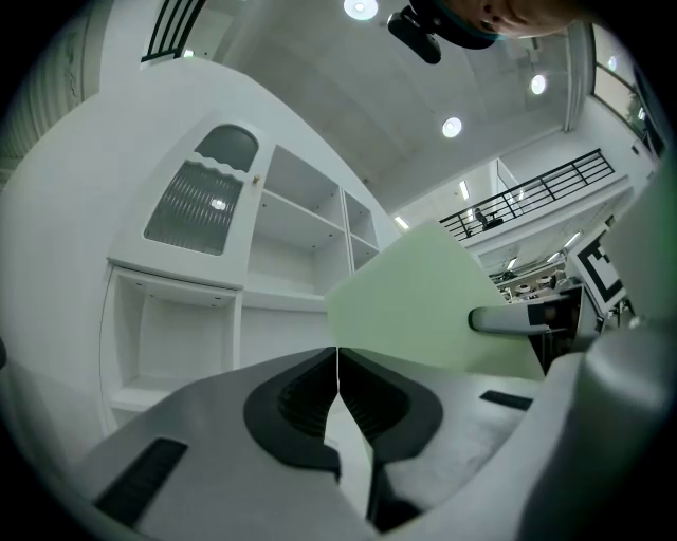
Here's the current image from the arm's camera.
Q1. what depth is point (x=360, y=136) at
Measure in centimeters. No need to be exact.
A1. Roughly 383cm from the viewpoint.

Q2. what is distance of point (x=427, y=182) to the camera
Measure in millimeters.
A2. It's 4380mm away.

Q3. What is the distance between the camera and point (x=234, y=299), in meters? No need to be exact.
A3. It's about 0.32m away.

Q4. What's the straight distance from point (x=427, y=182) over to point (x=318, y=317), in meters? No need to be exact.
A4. 5.60m

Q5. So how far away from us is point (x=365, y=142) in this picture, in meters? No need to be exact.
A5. Approximately 3.99m.

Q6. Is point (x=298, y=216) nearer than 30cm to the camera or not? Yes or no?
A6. no

